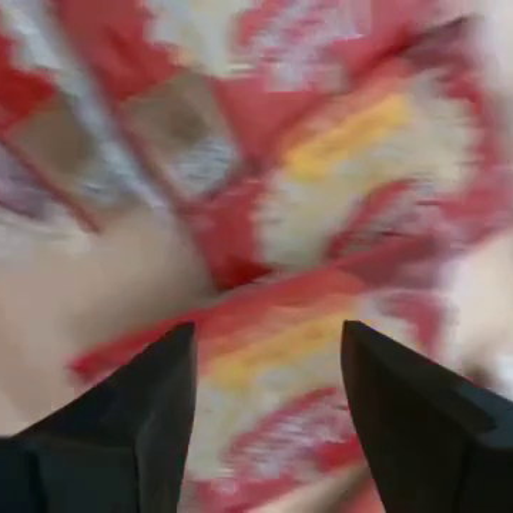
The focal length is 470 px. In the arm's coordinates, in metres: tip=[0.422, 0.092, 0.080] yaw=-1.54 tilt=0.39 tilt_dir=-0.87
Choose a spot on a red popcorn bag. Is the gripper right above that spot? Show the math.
Red popcorn bag: pixel (386, 168)
Spot straight below the gripper: (191, 278)
Gap right in the image ~ 0.086 m
Gap up in the image ~ 0.046 m
Image right, in the arm's axes = (cos(yaw), sin(yaw)) = (cos(-1.54), sin(-1.54)) = (0.031, -1.000)
Image up, in the arm's axes = (-sin(yaw), cos(yaw)) = (1.000, 0.031)
Move = gap right * image right + gap up * image up = 0.086 * (0.031, -1.000) + 0.046 * (1.000, 0.031) = (0.049, -0.085) m
Goal = tip + move = (0.422, 0.092) + (0.049, -0.085) = (0.471, 0.007) m
Length of the move = sqrt(0.049**2 + (-0.085)**2) = 0.098 m
Lined up (within 0.02 m)? 0.098 >= 0.02, so no
